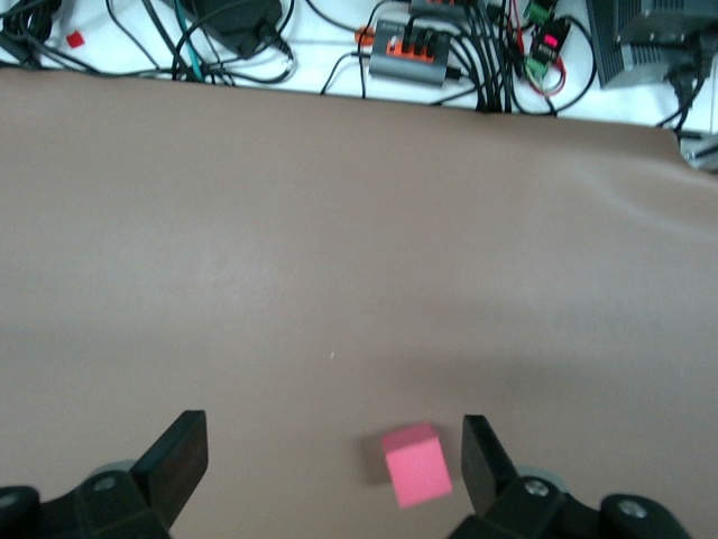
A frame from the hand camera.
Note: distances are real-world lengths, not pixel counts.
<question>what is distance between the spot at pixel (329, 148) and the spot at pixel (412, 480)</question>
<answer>393 mm</answer>
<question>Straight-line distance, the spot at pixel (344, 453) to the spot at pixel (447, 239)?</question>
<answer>287 mm</answer>
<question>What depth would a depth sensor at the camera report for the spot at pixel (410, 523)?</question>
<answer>521 mm</answer>
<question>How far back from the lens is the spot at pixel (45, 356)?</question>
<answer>519 mm</answer>
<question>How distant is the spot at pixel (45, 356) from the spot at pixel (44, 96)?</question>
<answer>319 mm</answer>
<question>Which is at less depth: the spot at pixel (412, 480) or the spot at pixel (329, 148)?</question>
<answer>the spot at pixel (412, 480)</answer>
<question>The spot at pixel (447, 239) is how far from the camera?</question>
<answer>535 mm</answer>
